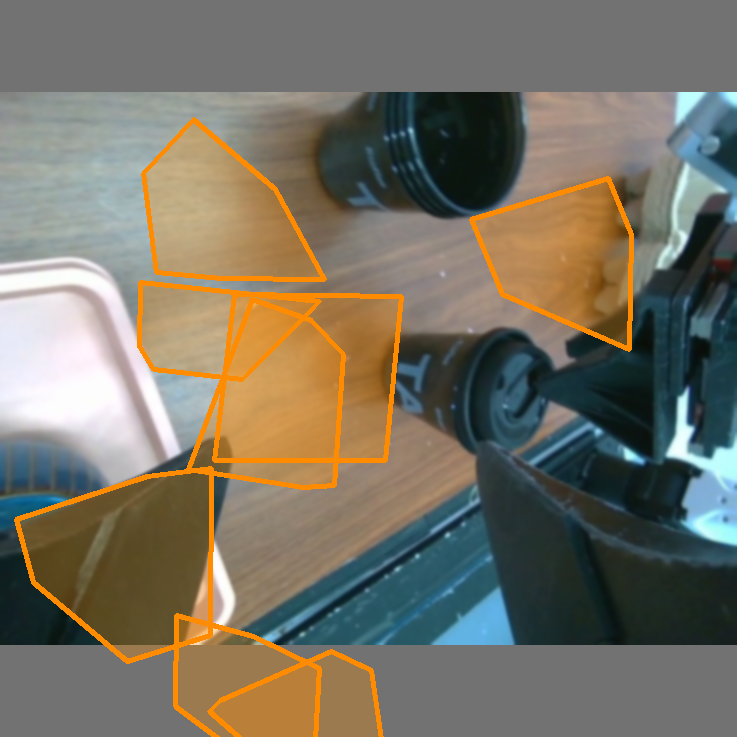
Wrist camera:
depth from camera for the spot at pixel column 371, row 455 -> 37.5 cm
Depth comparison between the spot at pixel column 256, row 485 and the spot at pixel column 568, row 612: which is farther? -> the spot at pixel column 256, row 485
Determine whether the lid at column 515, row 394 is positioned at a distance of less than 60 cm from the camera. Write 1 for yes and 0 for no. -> 1
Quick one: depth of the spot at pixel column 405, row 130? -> 21.3 cm
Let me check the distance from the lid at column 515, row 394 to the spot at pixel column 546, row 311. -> 23.7 cm
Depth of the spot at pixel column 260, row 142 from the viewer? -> 27.4 cm
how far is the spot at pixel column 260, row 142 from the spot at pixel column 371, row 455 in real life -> 24.3 cm
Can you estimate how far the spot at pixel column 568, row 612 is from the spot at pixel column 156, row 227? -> 26.1 cm
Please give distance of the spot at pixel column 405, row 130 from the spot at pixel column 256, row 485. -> 24.1 cm
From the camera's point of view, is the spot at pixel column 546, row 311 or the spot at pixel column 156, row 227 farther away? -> the spot at pixel column 546, row 311
